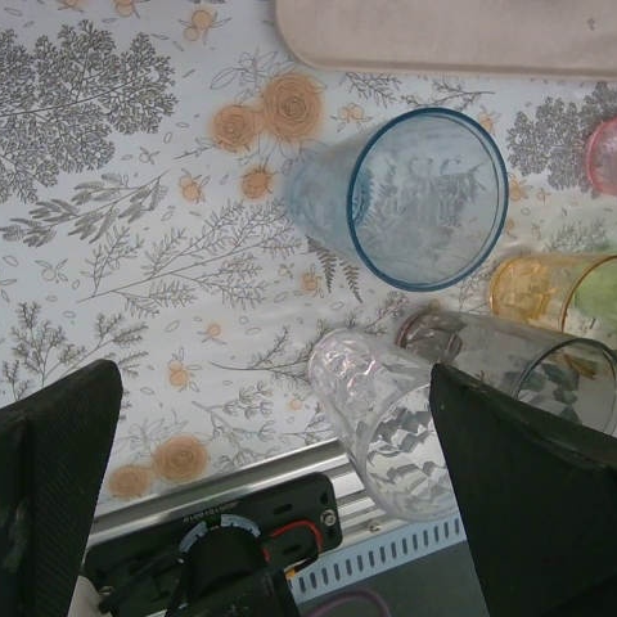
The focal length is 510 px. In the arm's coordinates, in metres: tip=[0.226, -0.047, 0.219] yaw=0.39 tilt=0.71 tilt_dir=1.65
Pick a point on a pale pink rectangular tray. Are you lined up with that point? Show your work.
Pale pink rectangular tray: at (589, 39)
Where the gripper would land if lowered straight down: (201, 277)
Error right in the picture ≈ 0.300 m
Error up in the picture ≈ 0.173 m
Picture right, in the arm's axes = (cos(yaw), sin(yaw)) = (cos(0.39), sin(0.39)) = (0.925, 0.380)
Picture up, in the arm's axes = (-sin(yaw), cos(yaw)) = (-0.380, 0.925)
Move = error right * picture right + error up * picture up = 0.300 * (0.925, 0.380) + 0.173 * (-0.380, 0.925) = (0.212, 0.274) m
Target = tip + move = (0.226, -0.047) + (0.212, 0.274) = (0.438, 0.227) m
Distance to move = sqrt(0.212^2 + 0.274^2) = 0.346 m
Lined up (within 0.02 m)? 0.346 >= 0.02, so no
